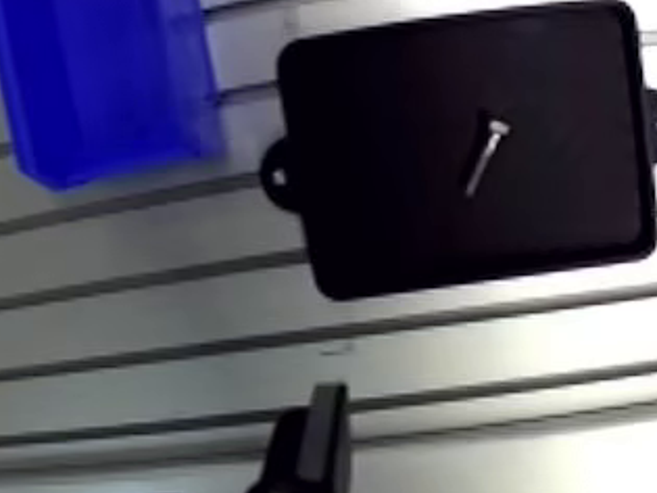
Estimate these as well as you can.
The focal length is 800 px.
How far away does the table at [568, 356] sit from the point where this was shot, in centimeters? A rough figure will do. Number only.
Answer: 47
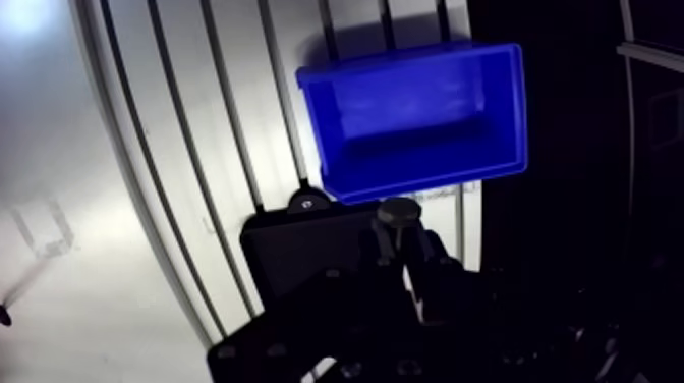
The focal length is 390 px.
How far away does the bin at [417, 116] sit from the point where this was shot, in centimeters? A rough figure will do. Number only.
Answer: 34
